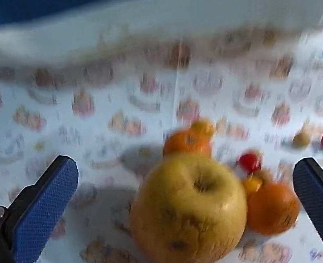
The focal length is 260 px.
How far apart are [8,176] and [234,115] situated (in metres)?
0.295

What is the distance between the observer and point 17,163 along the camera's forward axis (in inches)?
10.85

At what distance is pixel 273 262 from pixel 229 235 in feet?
0.247

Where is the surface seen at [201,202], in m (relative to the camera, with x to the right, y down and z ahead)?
(0.024, 0.045, 0.155)

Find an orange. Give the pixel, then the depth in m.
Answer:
(272, 208), 0.188 m

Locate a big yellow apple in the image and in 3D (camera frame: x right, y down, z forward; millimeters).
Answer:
(188,212), at (16, 50, 152)

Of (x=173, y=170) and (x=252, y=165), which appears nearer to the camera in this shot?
(x=173, y=170)

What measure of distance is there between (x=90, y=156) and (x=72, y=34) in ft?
0.446

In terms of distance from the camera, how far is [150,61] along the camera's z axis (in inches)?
11.33

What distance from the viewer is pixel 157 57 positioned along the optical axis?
0.284m

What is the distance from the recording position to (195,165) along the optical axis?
0.183 m

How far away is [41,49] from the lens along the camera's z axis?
20.1 cm

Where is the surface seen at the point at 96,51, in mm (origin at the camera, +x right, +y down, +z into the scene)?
(-58, -68, 211)

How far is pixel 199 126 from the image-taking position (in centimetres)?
29.5

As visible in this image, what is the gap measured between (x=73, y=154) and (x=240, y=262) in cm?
20.5

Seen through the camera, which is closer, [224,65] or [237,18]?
[237,18]

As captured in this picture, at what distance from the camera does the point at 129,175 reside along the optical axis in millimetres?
264

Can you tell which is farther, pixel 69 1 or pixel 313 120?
pixel 313 120

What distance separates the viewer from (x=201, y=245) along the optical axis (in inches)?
5.95
